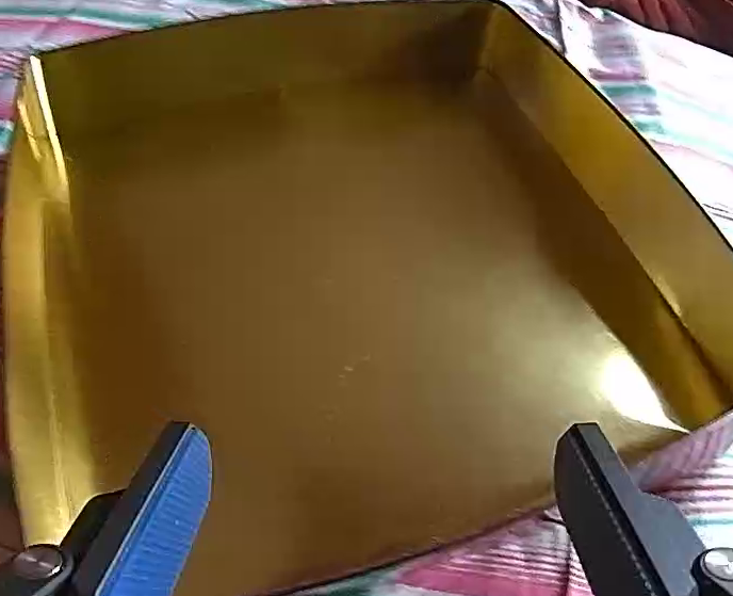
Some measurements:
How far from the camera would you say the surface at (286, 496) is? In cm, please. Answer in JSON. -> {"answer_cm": 22.4}
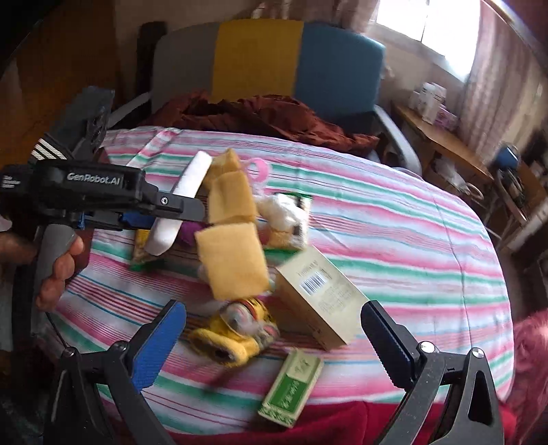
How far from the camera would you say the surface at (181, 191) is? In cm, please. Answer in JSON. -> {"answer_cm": 19.4}
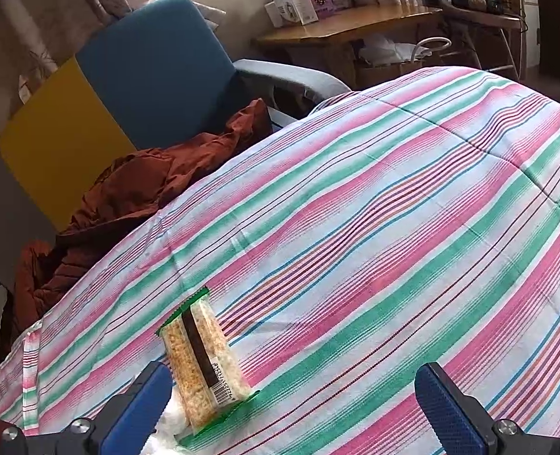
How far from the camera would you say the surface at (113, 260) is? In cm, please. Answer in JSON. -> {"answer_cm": 35.4}
